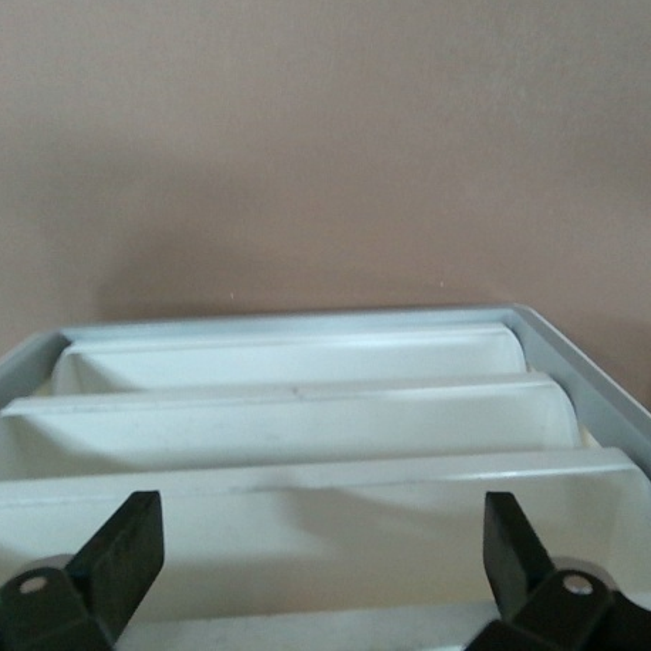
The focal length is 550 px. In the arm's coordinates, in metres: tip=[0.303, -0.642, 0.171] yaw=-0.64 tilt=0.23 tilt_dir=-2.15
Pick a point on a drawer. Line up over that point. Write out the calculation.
Drawer: at (284, 516)
Spot straight below the gripper: (325, 524)
Gap right in the image ~ -0.016 m
Gap up in the image ~ -0.014 m
Image right, in the arm's axes = (cos(yaw), sin(yaw)) = (cos(-0.64), sin(-0.64)) = (0.802, -0.597)
Image up, in the arm's axes = (-sin(yaw), cos(yaw)) = (0.597, 0.802)
Move = gap right * image right + gap up * image up = -0.016 * (0.802, -0.597) + (-0.014) * (0.597, 0.802) = (-0.021, -0.002) m
New position = tip + move = (0.303, -0.642) + (-0.021, -0.002) = (0.282, -0.644) m
Distance to move = sqrt((-0.021)**2 + (-0.002)**2) = 0.021 m
Lined up already (within 0.02 m)? 0.021 >= 0.02, so no
